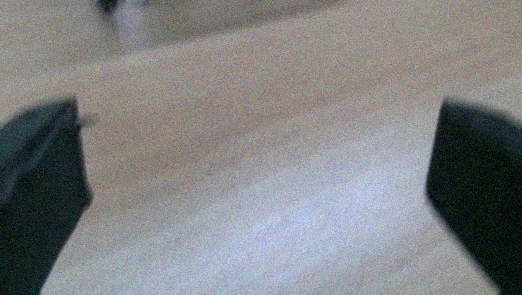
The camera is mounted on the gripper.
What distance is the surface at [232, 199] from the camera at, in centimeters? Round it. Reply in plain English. It's roughly 17 centimetres from the lens.
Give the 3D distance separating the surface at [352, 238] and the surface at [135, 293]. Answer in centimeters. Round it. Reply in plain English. approx 8 centimetres
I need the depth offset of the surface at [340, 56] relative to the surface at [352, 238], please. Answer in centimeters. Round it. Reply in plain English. Around 6 centimetres deeper.
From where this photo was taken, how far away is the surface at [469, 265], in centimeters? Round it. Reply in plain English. I'd say 17 centimetres.
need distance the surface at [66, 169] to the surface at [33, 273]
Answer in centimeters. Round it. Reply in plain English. Approximately 2 centimetres.
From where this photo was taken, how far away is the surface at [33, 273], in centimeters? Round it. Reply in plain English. Around 8 centimetres.
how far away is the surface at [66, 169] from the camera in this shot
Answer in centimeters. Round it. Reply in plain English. Its depth is about 9 centimetres.
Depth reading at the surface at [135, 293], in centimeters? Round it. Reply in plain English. Looks like 15 centimetres.
